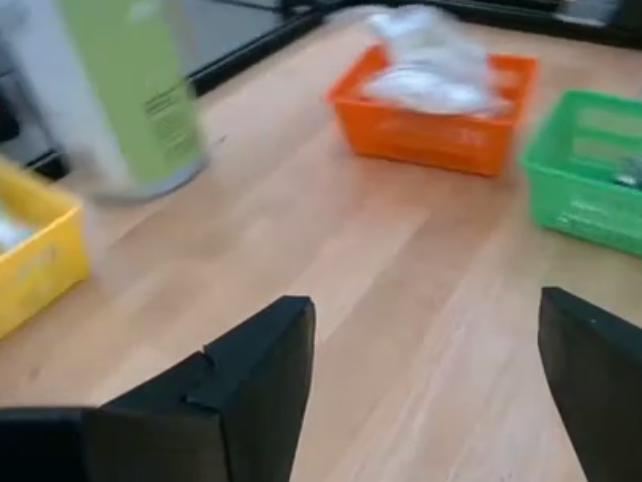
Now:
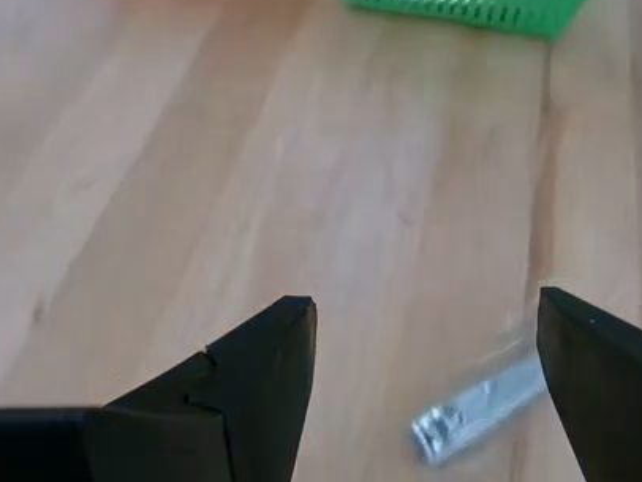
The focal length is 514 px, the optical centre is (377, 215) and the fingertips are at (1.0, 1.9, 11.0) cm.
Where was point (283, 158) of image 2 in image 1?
[462, 344]
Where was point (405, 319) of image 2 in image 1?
out of view
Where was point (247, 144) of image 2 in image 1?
[435, 324]
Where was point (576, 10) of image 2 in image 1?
out of view
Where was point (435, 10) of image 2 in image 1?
[614, 241]
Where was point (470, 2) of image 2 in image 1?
out of view
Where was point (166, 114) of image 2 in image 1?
[376, 286]
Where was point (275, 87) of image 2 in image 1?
[466, 279]
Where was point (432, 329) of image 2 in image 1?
out of view
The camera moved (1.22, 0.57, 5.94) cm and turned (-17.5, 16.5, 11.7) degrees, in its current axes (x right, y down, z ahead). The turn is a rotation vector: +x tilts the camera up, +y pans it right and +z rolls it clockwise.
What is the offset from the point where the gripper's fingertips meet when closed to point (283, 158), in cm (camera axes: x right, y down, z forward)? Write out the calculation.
Match in image 1: (462, 344)
Lens distortion: small
Corrected for the turn = (462, 344) rotated by (17.5, -16.5, -11.7) degrees = (320, 180)
Parallax in x = 320 − 283 = 37 px
Pixels from centre = 320 − 377 = -57 px
Depth = (focal length × move right − pixels from centre × move ahead) / parallax = (514 × 1.22 − (-57) × 5.94) / 37 = (627.08 − (-338.58)) / 37 = 965.66 / 37 = 26.1 cm
Right of the camera = (x − centre x) × depth / focal length = (283 − 377) × 26.1 / 514 = -4.8 cm
Down from the camera = (y − centre y) × depth / focal length = (158 − 215) × 26.1 / 514 = -2.9 cm
From the fingertips = (right, down, depth) − fingertips = (-4.8, -2.9, 26.1) − (1.0, 1.9, 11.0) = (-5.8, -4.8, 15.1) cm
Between the fingers? no
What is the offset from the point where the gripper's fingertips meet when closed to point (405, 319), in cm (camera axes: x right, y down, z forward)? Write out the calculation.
Match in image 1: out of view, so can't triangulate
Depth by eye ≈ 21.4 cm
Right of the camera = (x − centre x) × depth / focal length = (405 − 377) × 21.4 / 514 = 1.2 cm
Down from the camera = (y − centre y) × depth / focal length = (319 − 215) × 21.4 / 514 = 4.3 cm
From the fingertips = (right, down, depth) − fingertips = (1.2, 4.3, 21.4) − (1.0, 1.9, 11.0) = (0.2, 2.4, 10.4) cm
Between the fingers? no
